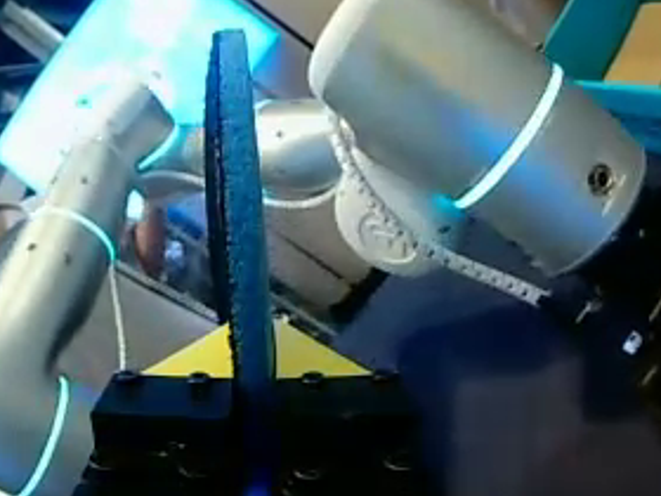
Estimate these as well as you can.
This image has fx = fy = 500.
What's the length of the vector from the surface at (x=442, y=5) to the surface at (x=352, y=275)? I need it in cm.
Around 226.5 cm.

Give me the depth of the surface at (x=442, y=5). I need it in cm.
22.2 cm or so.

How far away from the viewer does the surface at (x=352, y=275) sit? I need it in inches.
Maybe 97.3 in.

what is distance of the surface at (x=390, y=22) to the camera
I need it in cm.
The camera is 21.9 cm from the surface at (x=390, y=22).

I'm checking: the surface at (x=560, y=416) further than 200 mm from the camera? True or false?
True.

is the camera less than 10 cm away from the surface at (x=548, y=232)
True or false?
False.

